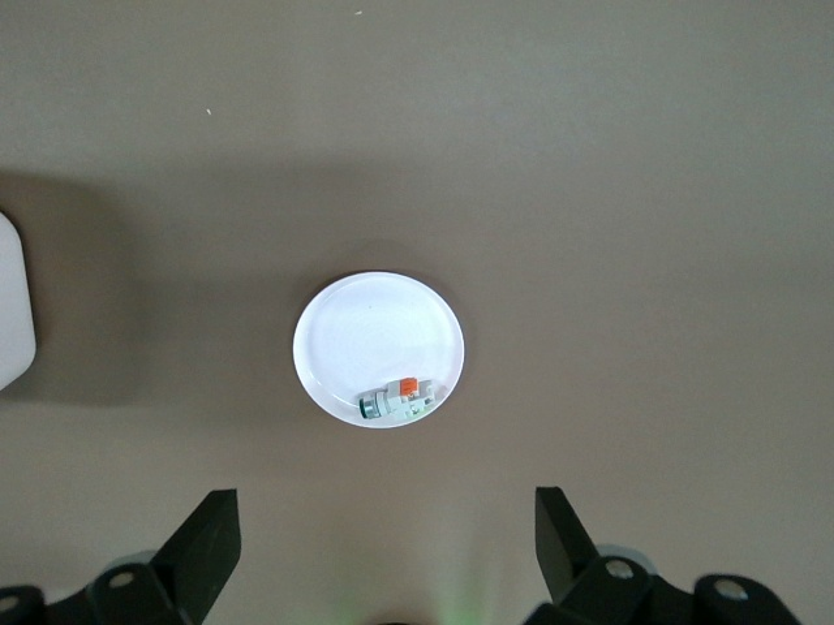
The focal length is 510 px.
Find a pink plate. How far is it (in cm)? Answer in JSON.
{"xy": [378, 339], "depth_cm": 55.6}
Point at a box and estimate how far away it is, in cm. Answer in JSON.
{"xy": [14, 300], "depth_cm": 49.6}
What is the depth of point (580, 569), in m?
0.111
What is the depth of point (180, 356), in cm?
56.3
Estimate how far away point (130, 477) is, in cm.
61.4
